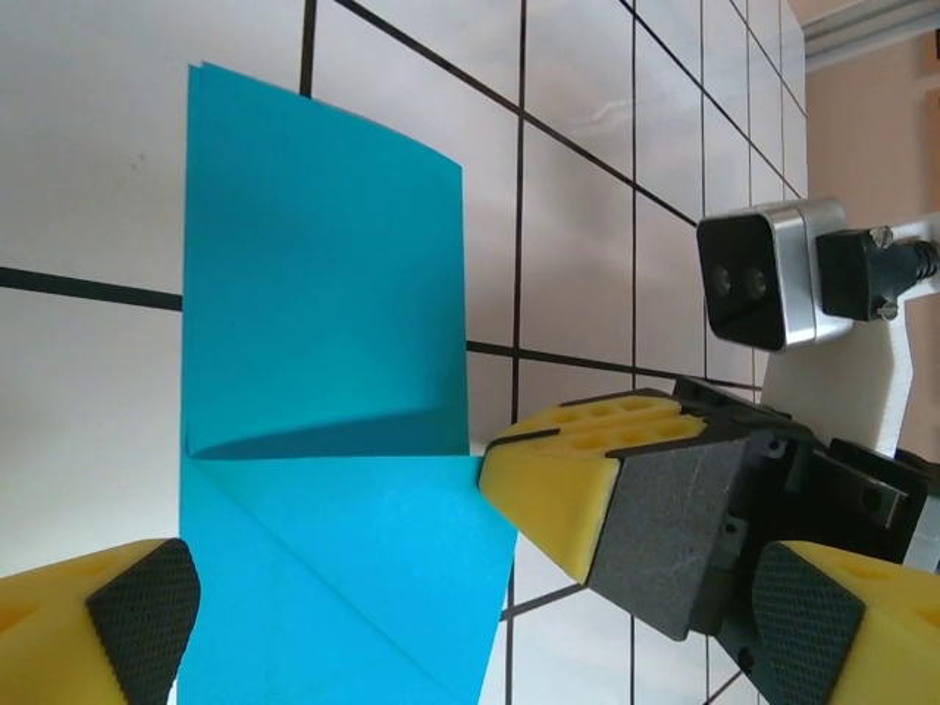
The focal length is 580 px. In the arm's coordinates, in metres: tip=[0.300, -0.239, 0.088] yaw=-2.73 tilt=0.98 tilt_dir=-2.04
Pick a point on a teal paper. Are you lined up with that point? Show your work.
Teal paper: pixel (347, 542)
Going straight down, the gripper lands at: (238, 511)
Offset right in the image ~ 0.033 m
Offset up in the image ~ -0.012 m
Image right, in the arm's axes = (cos(yaw), sin(yaw)) = (cos(-2.73), sin(-2.73)) = (-0.916, -0.400)
Image up, in the arm's axes = (-sin(yaw), cos(yaw)) = (0.400, -0.916)
Move = offset right * image right + offset up * image up = 0.033 * (-0.916, -0.400) + (-0.012) * (0.400, -0.916) = (-0.035, -0.002) m
Target = tip + move = (0.300, -0.239) + (-0.035, -0.002) = (0.265, -0.241) m
Length of the move = sqrt((-0.035)**2 + (-0.002)**2) = 0.035 m
Lined up (within 0.02 m)? 0.035 >= 0.02, so no
